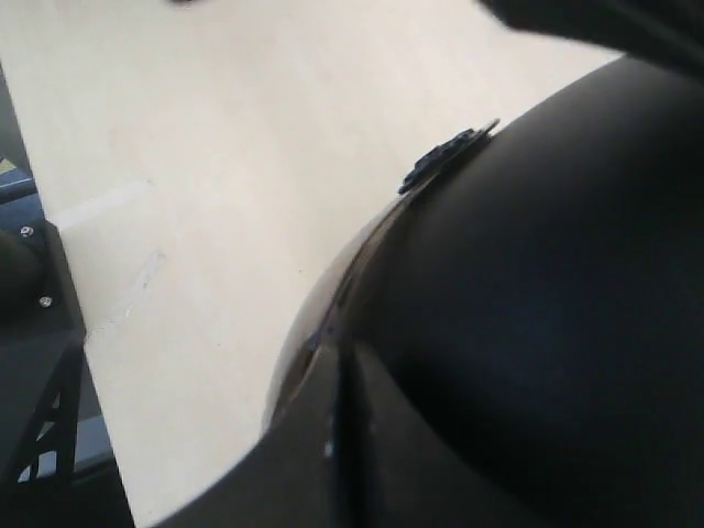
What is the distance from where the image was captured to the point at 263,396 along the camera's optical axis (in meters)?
0.440

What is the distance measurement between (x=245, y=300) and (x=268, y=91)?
219 millimetres

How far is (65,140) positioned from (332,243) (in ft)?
0.924

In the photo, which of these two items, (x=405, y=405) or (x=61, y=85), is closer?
(x=405, y=405)

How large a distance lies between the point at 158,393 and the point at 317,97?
12.34 inches

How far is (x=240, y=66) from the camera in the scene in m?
0.564

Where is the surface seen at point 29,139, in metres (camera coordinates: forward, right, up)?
(0.531, -0.311, 0.098)

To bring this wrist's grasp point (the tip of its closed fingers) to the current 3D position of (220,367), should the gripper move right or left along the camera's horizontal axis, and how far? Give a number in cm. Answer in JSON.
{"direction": "left", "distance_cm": 10.6}

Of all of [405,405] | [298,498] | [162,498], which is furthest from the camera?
[162,498]

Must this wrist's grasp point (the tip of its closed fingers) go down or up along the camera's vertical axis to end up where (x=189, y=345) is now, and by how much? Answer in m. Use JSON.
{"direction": "down", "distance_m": 0.057}

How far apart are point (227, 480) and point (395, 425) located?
0.089ft

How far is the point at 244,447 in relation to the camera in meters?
0.427

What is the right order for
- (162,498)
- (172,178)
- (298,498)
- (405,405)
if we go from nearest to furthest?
(298,498) → (405,405) → (162,498) → (172,178)

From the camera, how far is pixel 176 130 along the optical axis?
1.756 feet

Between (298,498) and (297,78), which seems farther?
(297,78)

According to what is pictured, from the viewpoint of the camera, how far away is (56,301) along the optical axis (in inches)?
17.52

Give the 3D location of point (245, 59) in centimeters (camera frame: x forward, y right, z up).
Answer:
(56.7, -10.8, 18.8)

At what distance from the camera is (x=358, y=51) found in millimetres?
570

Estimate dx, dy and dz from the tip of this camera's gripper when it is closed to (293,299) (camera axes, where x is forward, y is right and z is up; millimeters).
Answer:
(351, -49, -20)

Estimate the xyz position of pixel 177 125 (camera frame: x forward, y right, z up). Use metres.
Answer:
(0.537, -0.170, 0.113)

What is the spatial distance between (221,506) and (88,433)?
1.501 ft

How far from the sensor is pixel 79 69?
0.562m

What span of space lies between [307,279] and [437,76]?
25.1 centimetres

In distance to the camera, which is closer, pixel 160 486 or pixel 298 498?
pixel 298 498

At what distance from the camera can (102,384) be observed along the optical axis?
1.463ft

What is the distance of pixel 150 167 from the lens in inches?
20.46

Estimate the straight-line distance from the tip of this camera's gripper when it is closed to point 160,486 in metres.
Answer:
0.366
